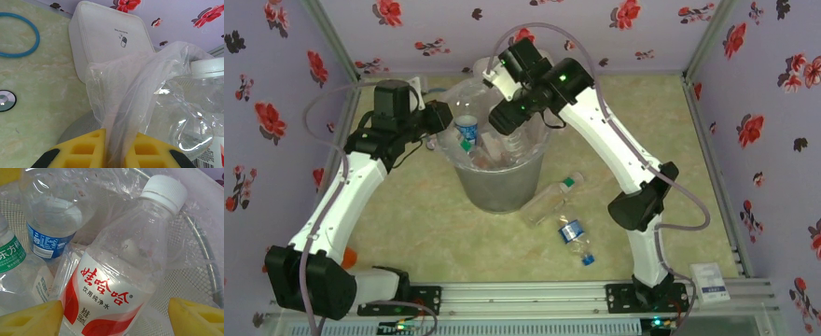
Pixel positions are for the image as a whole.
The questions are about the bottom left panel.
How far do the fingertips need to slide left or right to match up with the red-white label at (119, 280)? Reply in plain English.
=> Roughly 2 mm right.
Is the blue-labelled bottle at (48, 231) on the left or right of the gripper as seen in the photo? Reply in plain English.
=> Should be left.
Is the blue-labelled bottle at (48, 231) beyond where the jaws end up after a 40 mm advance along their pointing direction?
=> yes
